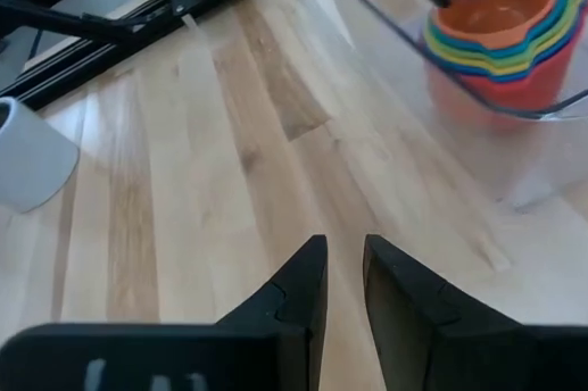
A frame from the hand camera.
**Is the white pot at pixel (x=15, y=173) right of the gripper or left of it? Reply in plain English.**
I'm going with left.

**I'd like the distance from the camera to the white pot. Reply in plain English.**
Roughly 35 cm.

